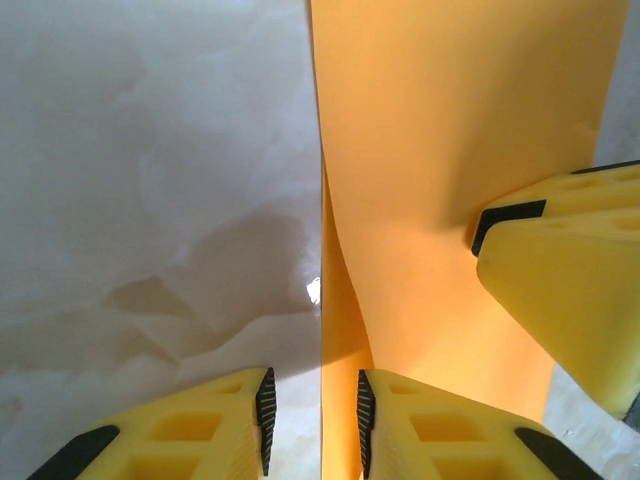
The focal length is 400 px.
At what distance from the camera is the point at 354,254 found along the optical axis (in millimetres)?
95

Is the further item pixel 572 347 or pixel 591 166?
pixel 591 166

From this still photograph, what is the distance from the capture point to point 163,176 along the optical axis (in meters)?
0.069

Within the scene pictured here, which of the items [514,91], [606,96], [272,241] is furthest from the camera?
[606,96]

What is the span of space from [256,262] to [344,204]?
2.4 cm

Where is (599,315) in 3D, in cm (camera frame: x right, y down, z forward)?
(5.3, 1.3, 7.2)

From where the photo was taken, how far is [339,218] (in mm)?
90

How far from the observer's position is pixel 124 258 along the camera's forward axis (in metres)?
0.070

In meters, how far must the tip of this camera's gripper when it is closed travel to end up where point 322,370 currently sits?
0.008

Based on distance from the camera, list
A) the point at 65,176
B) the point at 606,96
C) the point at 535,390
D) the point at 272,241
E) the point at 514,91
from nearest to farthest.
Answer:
the point at 65,176 < the point at 272,241 < the point at 514,91 < the point at 606,96 < the point at 535,390

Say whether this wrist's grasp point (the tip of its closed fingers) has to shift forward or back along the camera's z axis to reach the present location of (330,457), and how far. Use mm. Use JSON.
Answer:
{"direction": "forward", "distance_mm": 21}

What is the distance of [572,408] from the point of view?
193mm

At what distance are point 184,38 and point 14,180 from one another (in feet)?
0.112

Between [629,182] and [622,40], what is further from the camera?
[622,40]

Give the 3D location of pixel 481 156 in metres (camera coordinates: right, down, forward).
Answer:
(0.046, -0.024, 0.106)

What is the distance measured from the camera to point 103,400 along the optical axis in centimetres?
7.6

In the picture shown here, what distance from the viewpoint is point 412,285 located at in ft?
0.356

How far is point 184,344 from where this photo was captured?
3.17 inches

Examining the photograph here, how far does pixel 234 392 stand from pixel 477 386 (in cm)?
10.1

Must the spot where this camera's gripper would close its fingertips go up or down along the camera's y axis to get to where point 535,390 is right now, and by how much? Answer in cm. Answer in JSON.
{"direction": "down", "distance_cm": 2.9}

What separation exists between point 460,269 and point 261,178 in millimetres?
69

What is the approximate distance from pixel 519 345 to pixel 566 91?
8.9cm

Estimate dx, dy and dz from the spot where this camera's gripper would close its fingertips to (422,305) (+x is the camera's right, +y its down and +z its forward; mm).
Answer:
(31, -16, 19)

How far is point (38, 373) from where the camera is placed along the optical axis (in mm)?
68

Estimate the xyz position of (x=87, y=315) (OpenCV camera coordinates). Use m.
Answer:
(-0.040, 0.013, 0.069)

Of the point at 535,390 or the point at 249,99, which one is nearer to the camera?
the point at 249,99

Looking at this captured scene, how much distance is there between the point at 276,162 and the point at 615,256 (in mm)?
64
